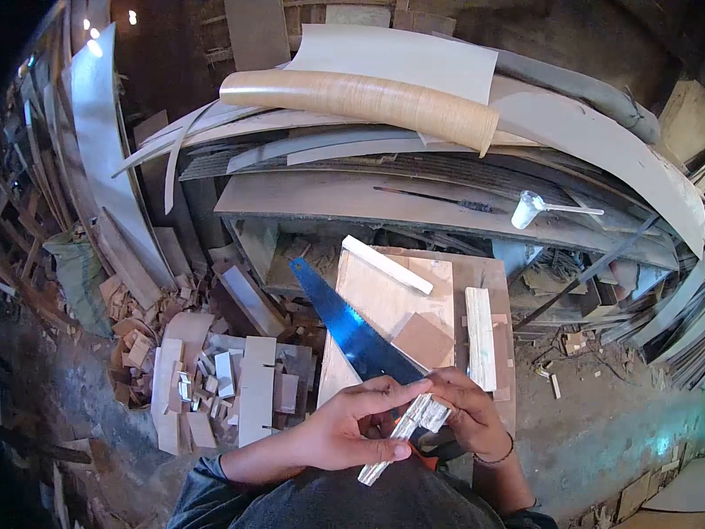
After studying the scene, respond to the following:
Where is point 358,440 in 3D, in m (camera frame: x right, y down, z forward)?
(0.002, 0.155, 0.203)

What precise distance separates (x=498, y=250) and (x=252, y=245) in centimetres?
94.8

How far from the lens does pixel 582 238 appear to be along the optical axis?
616 mm

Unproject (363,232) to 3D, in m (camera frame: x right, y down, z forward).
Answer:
(0.041, -0.122, 1.043)

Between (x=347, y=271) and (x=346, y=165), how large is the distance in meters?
0.292

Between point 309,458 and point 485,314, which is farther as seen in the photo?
point 485,314

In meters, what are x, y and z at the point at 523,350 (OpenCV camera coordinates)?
(1.030, 0.523, 1.352)

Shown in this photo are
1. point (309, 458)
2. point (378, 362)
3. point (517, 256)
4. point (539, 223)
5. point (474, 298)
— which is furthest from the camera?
point (517, 256)

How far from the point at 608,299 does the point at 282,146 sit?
1.451m

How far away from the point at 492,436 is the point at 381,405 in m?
0.147

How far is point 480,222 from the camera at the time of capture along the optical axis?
62.8cm

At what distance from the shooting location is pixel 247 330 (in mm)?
1402

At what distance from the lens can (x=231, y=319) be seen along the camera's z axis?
1402 mm

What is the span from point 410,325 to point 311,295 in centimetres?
20.7

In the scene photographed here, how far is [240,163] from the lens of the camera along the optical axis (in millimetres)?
563

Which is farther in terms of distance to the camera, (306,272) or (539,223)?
(539,223)

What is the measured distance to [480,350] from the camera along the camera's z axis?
1.544 ft

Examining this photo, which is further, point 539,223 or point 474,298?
point 539,223

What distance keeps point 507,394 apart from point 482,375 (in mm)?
75

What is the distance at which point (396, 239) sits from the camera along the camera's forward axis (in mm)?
1019

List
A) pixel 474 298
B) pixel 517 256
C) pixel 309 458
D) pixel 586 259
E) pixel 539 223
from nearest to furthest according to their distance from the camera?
pixel 309 458
pixel 474 298
pixel 539 223
pixel 517 256
pixel 586 259

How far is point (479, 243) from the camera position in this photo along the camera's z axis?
1102 mm

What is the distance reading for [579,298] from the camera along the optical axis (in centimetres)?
92.0
